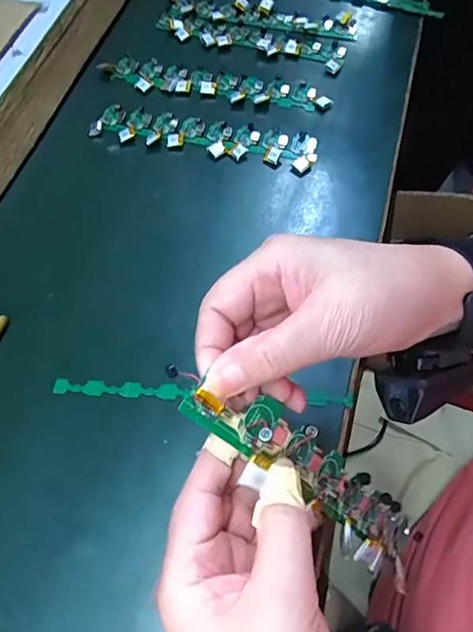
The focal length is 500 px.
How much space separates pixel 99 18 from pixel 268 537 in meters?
0.566

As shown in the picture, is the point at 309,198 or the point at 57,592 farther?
the point at 309,198

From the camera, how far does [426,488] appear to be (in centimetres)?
42.8

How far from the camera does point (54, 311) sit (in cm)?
41.1

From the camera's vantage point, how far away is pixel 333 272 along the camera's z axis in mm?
227

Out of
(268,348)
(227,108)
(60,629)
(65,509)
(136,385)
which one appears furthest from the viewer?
(227,108)

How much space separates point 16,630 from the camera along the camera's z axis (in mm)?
308

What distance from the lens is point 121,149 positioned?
0.500 meters

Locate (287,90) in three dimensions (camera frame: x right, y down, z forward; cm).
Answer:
(5.4, -23.5, 52.1)

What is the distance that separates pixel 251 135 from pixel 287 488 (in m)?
0.373

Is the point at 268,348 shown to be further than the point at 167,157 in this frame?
No

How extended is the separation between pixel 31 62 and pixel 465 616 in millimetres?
560

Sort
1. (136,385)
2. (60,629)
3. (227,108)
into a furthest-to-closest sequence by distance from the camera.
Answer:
(227,108)
(136,385)
(60,629)

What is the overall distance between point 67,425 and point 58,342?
0.068 m

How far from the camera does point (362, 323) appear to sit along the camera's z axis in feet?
0.726

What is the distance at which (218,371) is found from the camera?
22.6cm

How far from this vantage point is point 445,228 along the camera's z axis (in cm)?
66.5

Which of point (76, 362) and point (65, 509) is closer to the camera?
point (65, 509)

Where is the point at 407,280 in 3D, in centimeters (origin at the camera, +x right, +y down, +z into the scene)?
(7.7, -1.6, 22.5)

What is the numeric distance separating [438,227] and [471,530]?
0.436 meters

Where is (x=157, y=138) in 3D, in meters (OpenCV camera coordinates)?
(-0.077, -0.173, 0.487)

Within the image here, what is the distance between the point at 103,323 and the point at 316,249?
0.739 ft

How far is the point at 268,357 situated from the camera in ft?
0.716
